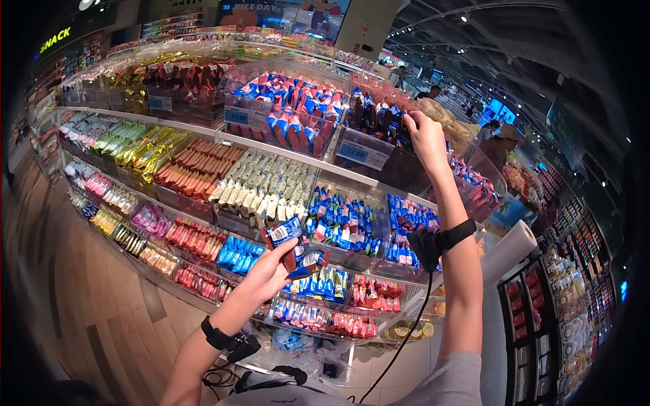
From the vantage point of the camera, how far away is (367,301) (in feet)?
2.419

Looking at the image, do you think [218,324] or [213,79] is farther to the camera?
[213,79]

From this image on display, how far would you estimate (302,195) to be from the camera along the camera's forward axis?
1.898 ft

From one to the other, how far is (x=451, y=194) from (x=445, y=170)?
1.57 inches

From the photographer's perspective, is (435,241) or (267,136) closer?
(435,241)

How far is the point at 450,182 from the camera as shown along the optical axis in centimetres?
27.2

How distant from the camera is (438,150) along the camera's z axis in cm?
28.1

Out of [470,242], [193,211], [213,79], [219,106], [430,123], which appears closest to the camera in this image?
[470,242]

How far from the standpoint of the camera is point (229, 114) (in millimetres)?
374

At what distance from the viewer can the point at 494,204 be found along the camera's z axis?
1.383ft

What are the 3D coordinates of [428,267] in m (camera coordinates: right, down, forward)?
(0.172, 0.101, 0.286)

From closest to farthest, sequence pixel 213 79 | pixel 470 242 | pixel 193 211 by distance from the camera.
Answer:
1. pixel 470 242
2. pixel 213 79
3. pixel 193 211

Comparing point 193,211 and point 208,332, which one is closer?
point 208,332

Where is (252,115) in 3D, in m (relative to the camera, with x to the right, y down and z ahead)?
(-0.133, -0.176, 0.371)

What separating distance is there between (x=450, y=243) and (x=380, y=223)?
47.8 centimetres

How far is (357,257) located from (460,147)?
0.562 m

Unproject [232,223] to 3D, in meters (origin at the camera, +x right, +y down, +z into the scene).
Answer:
(-0.249, 0.055, 0.558)

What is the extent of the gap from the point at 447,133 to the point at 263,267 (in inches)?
27.88

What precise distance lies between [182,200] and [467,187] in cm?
78.8

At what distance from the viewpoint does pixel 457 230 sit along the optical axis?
0.808 feet

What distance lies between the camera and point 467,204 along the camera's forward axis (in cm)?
44.0

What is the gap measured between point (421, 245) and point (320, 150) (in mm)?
262

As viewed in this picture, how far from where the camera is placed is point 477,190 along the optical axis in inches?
16.15
